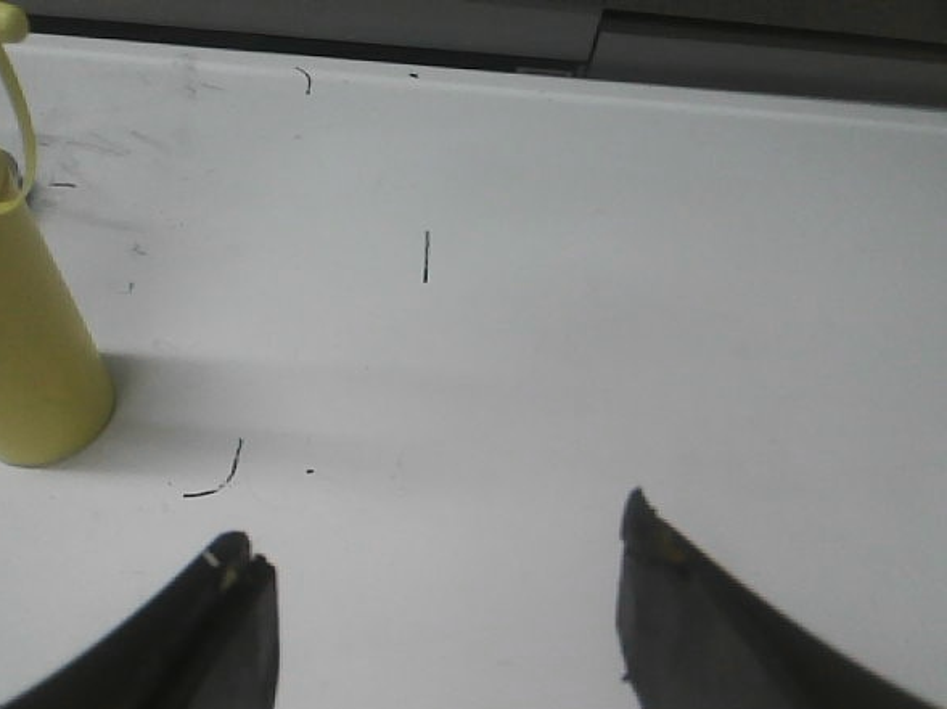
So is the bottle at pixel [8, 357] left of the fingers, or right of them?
left
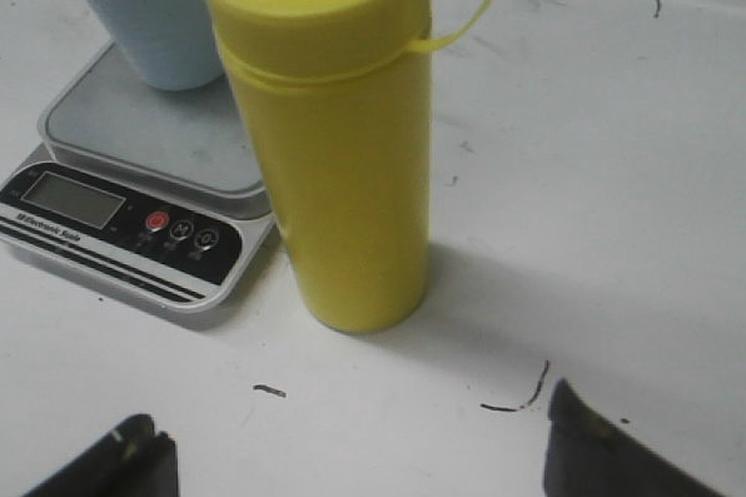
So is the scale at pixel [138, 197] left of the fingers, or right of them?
left
